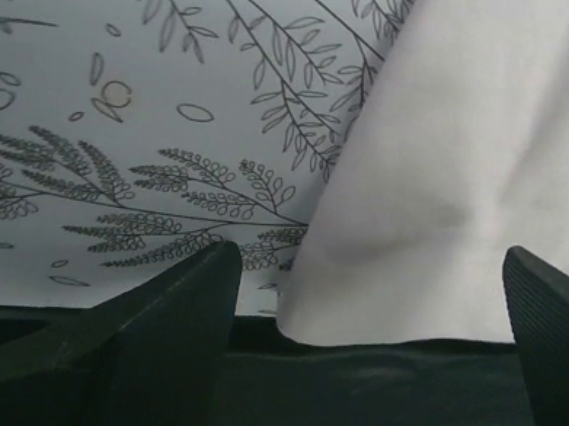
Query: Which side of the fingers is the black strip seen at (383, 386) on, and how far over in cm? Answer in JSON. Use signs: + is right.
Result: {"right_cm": 0.6}
